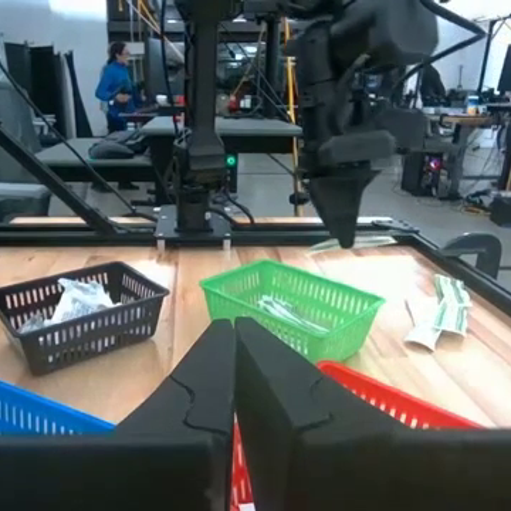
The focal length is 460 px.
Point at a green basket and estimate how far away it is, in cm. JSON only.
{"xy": [330, 304], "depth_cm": 48.5}
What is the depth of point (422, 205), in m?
3.791
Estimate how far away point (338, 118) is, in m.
0.426
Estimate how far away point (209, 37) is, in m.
0.647
